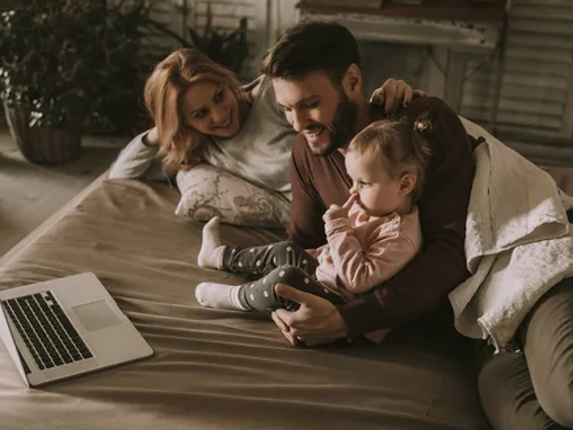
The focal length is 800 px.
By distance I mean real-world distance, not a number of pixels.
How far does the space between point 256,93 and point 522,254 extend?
0.99 m

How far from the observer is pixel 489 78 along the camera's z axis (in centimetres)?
376

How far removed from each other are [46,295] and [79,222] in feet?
1.31

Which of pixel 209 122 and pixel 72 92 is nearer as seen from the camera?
pixel 209 122

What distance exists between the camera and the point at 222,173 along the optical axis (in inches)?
85.9

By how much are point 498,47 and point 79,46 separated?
186cm

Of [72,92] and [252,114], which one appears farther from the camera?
[72,92]

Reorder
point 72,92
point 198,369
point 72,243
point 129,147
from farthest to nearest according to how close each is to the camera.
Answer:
point 72,92 → point 129,147 → point 72,243 → point 198,369

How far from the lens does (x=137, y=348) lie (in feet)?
5.12

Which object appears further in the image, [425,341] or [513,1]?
[513,1]

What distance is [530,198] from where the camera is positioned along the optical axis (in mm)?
1596

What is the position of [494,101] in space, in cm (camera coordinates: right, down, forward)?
(96, -52, 373)

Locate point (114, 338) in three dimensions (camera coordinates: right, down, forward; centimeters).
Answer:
(-34, 25, 159)

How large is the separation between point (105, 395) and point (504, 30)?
8.91 ft

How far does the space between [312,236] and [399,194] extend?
14.2 inches

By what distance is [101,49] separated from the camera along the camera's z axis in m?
3.48

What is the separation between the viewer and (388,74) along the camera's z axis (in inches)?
152

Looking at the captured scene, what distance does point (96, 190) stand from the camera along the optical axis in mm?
2283

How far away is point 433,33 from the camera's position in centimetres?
331

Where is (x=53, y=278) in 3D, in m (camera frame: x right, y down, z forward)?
(-0.53, 0.15, 1.82)

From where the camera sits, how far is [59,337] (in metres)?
1.59

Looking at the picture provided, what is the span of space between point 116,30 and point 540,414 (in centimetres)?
272

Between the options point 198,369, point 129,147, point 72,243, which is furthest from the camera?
point 129,147
